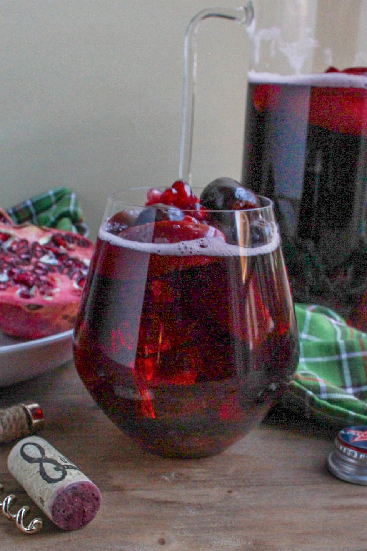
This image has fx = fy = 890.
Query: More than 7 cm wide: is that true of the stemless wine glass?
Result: yes
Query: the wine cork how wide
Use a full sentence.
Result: The real width of the wine cork is roughly 2.1 cm.
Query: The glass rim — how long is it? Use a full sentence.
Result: From one end to the other, the glass rim is roughly 7.1 cm.
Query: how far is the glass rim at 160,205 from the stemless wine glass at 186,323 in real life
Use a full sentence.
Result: The stemless wine glass at 186,323 and the glass rim at 160,205 are 4.9 cm apart.
